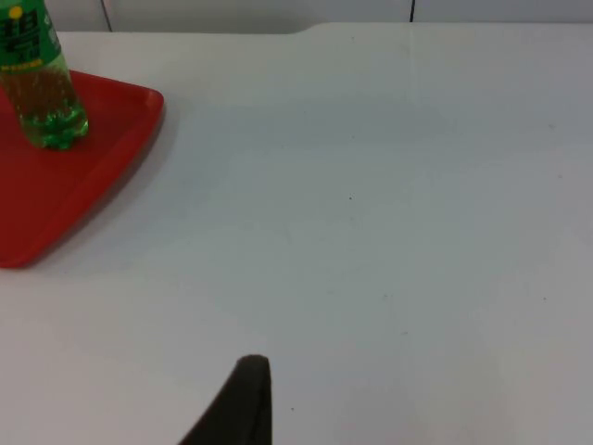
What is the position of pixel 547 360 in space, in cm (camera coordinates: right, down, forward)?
(18.5, 8.9, 41.9)

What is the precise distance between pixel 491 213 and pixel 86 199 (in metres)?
0.368

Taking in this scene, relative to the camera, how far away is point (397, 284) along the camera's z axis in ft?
1.532

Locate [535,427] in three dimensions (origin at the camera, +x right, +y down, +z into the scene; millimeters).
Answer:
(162, 128, 386)

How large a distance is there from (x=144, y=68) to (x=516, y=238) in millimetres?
465

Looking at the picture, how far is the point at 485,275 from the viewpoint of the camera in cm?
47.0

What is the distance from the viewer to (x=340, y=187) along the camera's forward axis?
1.778 ft

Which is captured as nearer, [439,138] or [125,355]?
[125,355]

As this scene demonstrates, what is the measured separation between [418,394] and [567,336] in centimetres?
12.6

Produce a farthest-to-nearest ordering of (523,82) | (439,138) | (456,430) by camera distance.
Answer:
1. (523,82)
2. (439,138)
3. (456,430)

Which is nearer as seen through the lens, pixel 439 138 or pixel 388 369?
pixel 388 369

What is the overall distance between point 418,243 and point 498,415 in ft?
0.522

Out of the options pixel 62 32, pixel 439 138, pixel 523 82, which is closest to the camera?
pixel 439 138

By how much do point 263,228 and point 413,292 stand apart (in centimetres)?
14.5

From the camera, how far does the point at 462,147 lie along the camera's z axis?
0.573 metres

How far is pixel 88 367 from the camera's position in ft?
1.404

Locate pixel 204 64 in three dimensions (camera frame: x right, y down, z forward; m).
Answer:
(-0.110, -0.210, 0.683)

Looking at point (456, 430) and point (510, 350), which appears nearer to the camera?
point (456, 430)

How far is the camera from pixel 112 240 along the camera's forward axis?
1.669 ft

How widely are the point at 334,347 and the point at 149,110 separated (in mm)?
336

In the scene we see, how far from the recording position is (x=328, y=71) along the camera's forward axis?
26.24 inches

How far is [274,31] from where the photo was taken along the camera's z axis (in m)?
0.763

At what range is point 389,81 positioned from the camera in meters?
0.650
